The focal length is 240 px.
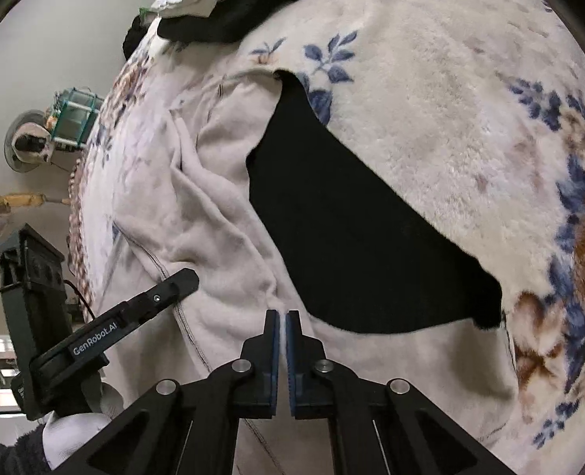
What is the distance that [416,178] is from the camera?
0.462ft

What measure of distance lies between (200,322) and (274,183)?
0.412 feet

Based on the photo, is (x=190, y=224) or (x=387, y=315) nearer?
(x=387, y=315)

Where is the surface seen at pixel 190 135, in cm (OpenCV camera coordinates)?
(-11.1, -11.5, 23.5)

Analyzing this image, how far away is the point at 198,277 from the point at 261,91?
0.18 m

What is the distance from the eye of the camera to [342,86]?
164 mm

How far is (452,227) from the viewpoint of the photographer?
0.414 feet

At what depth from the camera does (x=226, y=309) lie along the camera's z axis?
0.18 m

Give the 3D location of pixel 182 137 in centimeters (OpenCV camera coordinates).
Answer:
(-12.0, -11.4, 23.5)

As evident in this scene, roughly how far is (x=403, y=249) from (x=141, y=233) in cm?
23.2

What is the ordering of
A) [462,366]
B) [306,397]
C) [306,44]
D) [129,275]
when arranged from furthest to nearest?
[129,275] > [306,44] > [462,366] > [306,397]

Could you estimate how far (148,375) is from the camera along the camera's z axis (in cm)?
22.3

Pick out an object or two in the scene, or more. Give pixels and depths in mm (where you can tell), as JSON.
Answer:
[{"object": "grey floor", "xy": [47, 46]}, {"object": "teal box", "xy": [74, 117]}, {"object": "floral fleece blanket", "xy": [441, 105], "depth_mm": 132}]

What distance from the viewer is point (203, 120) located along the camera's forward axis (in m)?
0.23

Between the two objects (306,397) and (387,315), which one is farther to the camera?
(387,315)

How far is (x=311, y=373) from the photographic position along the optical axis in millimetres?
75

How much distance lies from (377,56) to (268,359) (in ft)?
0.73

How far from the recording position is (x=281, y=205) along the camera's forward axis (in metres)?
0.18
